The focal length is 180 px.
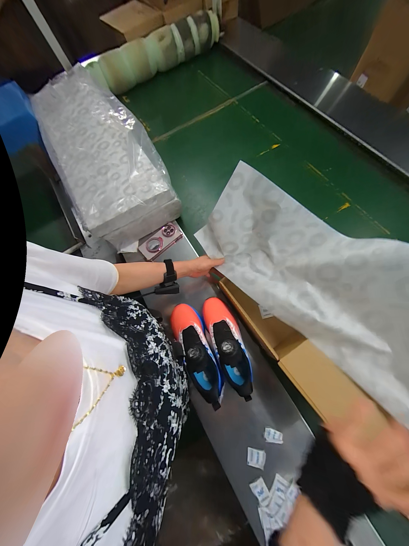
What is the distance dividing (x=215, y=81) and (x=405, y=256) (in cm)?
122.4

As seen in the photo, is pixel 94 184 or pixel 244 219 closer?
pixel 244 219

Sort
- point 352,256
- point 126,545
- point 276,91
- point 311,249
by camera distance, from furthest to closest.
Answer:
point 276,91
point 311,249
point 352,256
point 126,545

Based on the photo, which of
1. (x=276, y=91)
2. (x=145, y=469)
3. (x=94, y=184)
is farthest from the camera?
(x=276, y=91)

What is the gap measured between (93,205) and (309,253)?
652 millimetres

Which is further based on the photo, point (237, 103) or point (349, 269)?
point (237, 103)

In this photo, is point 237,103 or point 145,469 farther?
point 237,103

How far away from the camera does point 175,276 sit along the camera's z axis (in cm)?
48.2

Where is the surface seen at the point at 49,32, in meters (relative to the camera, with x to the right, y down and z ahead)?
(-0.624, -0.966, 0.709)

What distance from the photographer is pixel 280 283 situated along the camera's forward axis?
1.545 ft

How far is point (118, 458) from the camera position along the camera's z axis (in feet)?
0.545

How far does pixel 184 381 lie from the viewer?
1.387 ft

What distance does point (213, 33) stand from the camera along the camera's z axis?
39.99 inches

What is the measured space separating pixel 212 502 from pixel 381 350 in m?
0.707

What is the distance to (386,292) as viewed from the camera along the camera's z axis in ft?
1.121

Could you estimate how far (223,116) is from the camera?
843mm

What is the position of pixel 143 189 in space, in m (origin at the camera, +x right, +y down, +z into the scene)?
(-0.193, -0.264, 0.560)

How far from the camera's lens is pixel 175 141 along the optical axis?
2.943ft

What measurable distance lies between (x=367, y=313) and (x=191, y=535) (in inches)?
31.74

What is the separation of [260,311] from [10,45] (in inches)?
63.22

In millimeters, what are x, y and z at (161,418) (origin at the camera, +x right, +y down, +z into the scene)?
(-56, 188, 229)

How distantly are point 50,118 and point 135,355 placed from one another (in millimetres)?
1106

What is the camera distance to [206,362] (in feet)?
1.359
